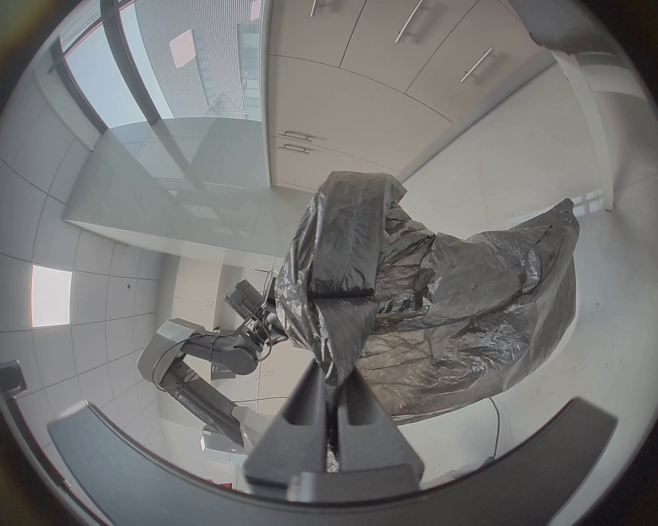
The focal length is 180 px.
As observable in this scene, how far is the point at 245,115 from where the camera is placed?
3.374 ft

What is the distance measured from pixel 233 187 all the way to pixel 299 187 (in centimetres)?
42.6

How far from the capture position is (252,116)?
1042mm

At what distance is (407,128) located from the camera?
54.5 cm

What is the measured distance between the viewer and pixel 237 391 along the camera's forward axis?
2.205 meters

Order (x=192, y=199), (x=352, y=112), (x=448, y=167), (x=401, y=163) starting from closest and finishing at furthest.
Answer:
(x=352, y=112)
(x=448, y=167)
(x=401, y=163)
(x=192, y=199)

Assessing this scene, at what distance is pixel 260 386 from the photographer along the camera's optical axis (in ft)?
6.822

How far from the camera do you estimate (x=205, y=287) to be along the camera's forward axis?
225.6cm

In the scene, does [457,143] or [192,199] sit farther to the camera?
[192,199]

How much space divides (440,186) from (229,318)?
9.979 ft

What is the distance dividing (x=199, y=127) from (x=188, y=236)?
0.916 m

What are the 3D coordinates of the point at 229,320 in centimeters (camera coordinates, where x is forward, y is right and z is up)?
(252.4, -158.7, -89.1)

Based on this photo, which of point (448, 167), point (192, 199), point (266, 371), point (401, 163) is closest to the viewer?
point (448, 167)

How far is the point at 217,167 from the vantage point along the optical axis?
3.196 ft

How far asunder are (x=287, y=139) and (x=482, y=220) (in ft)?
2.759

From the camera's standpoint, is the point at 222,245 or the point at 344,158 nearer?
the point at 344,158

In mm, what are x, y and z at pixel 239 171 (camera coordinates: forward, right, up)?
(1014, -594, 614)

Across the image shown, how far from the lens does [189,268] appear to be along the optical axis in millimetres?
2213

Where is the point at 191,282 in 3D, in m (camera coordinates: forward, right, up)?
(2.200, -2.039, -0.269)

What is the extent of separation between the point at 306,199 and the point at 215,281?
6.726 feet

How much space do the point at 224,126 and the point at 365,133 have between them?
1.150 metres

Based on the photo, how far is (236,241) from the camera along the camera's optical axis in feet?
3.162

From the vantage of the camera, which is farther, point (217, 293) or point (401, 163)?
point (217, 293)
